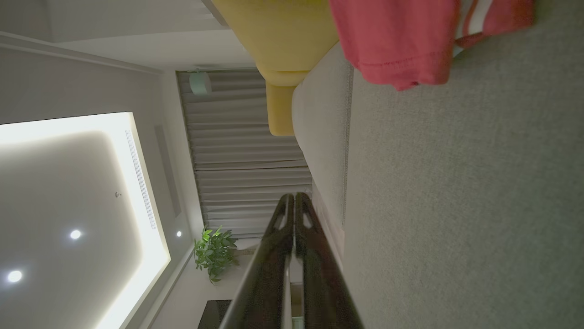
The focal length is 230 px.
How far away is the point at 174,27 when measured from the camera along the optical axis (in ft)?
4.973

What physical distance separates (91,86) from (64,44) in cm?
61.4

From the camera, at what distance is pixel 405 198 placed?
7.98 inches

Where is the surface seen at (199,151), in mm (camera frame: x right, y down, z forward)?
(-1529, -512, 3696)

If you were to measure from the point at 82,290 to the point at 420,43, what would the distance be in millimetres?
2619

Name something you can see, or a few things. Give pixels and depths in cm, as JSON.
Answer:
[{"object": "potted plant", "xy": [214, 251], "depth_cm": 331.5}]

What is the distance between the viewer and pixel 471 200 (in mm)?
135

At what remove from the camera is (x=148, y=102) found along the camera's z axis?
3031 millimetres

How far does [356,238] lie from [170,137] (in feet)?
12.559

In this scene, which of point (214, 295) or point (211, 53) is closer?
point (211, 53)

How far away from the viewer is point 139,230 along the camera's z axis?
264.3 cm

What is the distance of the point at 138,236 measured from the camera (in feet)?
8.567

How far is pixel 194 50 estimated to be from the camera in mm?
2064

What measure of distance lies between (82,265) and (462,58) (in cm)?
260.6

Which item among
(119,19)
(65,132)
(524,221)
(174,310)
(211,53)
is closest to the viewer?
(524,221)

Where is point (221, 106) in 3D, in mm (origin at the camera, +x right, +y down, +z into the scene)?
(-1094, -1176, 3479)

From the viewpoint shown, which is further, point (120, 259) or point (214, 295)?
point (214, 295)

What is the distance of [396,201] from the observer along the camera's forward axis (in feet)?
0.718
